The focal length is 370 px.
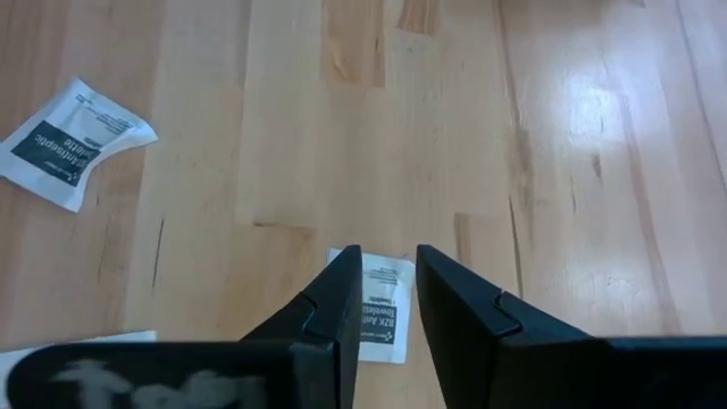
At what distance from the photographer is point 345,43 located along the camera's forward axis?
0.783ft

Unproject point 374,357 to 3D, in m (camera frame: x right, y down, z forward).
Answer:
(0.007, 0.083, 0.199)

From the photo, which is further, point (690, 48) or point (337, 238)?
point (690, 48)

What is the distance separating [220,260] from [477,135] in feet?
0.595

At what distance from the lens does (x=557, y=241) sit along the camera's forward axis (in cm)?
25.3

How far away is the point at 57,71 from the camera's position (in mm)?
185

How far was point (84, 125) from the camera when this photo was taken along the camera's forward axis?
7.09 inches

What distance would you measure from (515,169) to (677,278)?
157 mm

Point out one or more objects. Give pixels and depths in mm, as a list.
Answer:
- white packet (381, 331): 203 mm
- bench (568, 136): 278 mm

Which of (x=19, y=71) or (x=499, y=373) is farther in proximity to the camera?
(x=19, y=71)

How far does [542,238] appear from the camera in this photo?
25.0 cm

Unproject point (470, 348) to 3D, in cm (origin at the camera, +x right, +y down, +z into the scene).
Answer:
(2.1, 2.8, 7.0)

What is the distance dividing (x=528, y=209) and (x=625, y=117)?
0.137m

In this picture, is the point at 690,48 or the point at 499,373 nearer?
the point at 499,373

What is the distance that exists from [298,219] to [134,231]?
3.15 inches

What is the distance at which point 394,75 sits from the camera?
0.244 metres

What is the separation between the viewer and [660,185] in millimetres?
296

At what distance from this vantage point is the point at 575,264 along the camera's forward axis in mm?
253
